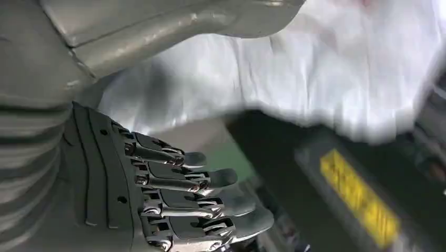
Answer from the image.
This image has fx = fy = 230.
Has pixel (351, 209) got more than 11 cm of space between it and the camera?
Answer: Yes
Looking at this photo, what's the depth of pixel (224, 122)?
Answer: 33.9 cm.
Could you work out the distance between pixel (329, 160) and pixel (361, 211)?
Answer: Looks like 6.5 cm.
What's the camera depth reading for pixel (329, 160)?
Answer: Approximately 28.1 cm.
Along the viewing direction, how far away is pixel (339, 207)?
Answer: Close to 25.5 cm.
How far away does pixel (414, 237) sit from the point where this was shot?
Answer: Around 22.4 cm.
